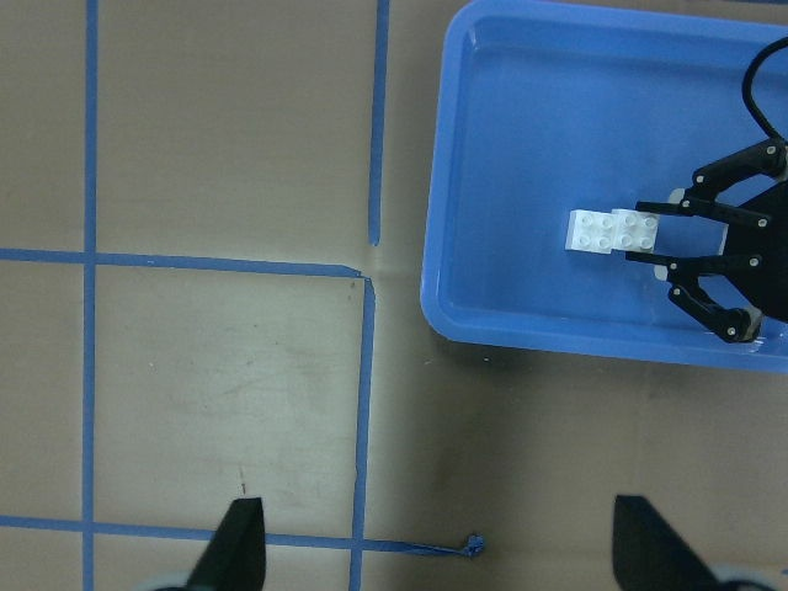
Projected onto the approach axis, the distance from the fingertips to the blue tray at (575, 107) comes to 33.2 cm.
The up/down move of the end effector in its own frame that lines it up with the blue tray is 17.7 cm up.
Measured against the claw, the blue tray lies right.
